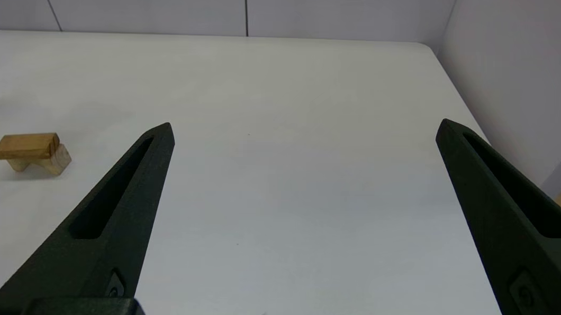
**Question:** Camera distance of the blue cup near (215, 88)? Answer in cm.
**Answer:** Not in frame

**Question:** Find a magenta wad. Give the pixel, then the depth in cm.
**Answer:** Not in view

**Question:** Estimate the distance from the camera to the spot at (423, 61). Answer in cm.
**Answer:** 58.4 cm

**Question:** Report the depth value at the spot at (201, 309). Answer in cm.
**Answer:** 28.1 cm

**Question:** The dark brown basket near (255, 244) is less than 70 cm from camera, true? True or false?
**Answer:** Not found

**Question:** What's farther from the viewpoint: the spot at (346, 308) or the pale arch near (51, 161)?
**Answer:** The pale arch near (51, 161)

**Question:** Is there a darker slab in view? True or false?
**Answer:** True

